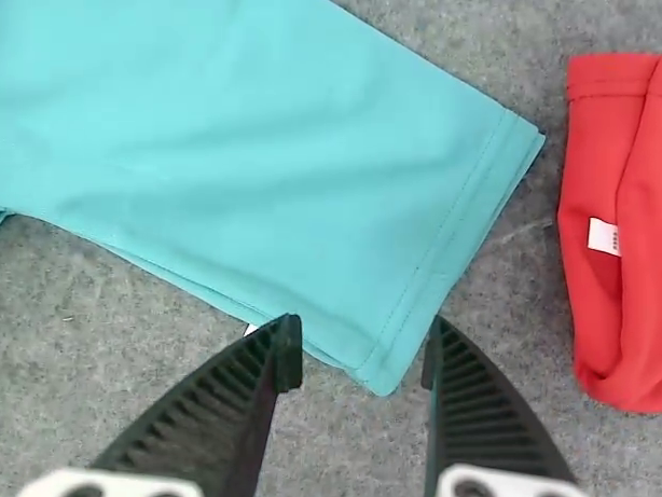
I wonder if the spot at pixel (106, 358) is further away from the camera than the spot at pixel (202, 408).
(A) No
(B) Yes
B
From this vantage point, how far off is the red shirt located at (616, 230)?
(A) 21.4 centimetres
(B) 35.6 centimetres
A
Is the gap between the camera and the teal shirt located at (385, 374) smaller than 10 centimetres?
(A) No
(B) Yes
A
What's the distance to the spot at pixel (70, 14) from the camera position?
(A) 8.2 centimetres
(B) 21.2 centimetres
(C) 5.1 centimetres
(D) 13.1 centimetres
B
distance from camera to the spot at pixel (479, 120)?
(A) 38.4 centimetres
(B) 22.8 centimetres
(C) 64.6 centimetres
B
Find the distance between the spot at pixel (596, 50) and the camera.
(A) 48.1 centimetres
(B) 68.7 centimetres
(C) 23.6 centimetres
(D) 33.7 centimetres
C
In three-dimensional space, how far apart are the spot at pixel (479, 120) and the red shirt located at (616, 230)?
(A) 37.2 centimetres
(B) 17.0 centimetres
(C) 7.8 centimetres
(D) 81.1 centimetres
C
